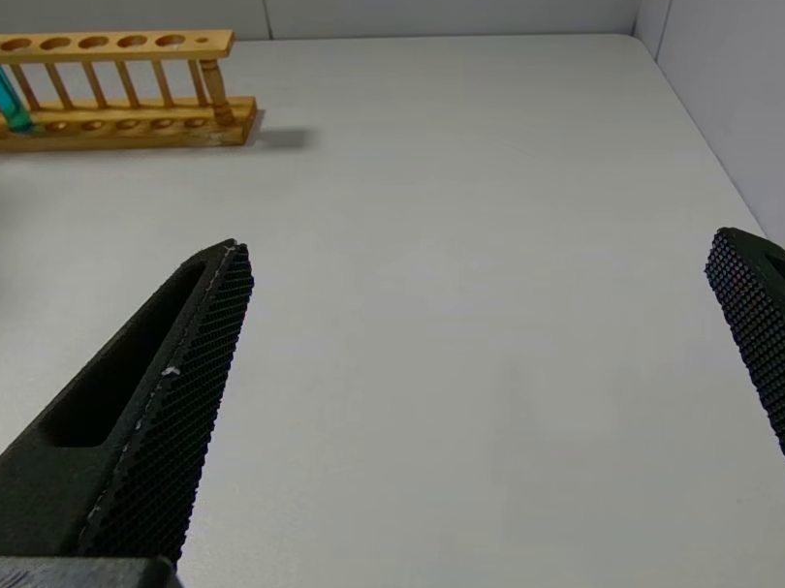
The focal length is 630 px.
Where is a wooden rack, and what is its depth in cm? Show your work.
Pixel: (131, 120)
Opposite edges: (29, 34), (31, 152)
Size in the image = sqrt((31 - 29)**2 + (152 - 34)**2) = 118 px
Real size ~ 9.2 cm
Distance = focal length * real size / size in the image = 630 * 9.2 / 118 = 49.1 cm
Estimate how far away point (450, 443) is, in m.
0.281
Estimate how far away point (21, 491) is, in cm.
6.3
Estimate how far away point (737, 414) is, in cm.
29.9
